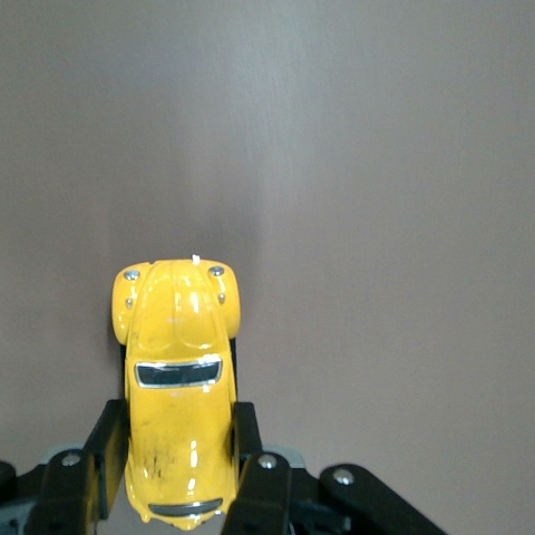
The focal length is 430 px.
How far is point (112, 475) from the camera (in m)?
0.132
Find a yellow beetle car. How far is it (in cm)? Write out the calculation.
Pixel: (175, 307)
Opposite edges: (126, 398), (235, 389)
Size in the image = sqrt((235 - 126)^2 + (398 - 389)^2) = 109 px
Physical size: about 3.7 cm
Depth = focal length * physical size / size in the image = 430 * 3.7 / 109 = 14.6 cm
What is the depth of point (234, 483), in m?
0.149
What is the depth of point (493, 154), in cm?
20.6
